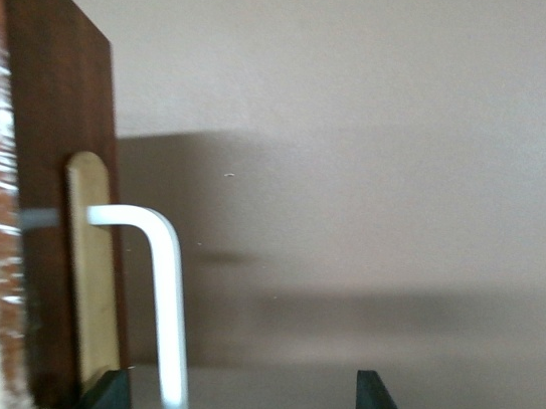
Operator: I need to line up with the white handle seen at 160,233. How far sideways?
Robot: My estimate is 3.1 centimetres to the left.
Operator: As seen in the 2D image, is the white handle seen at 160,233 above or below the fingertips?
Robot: In the 2D image, the white handle seen at 160,233 is above the fingertips.
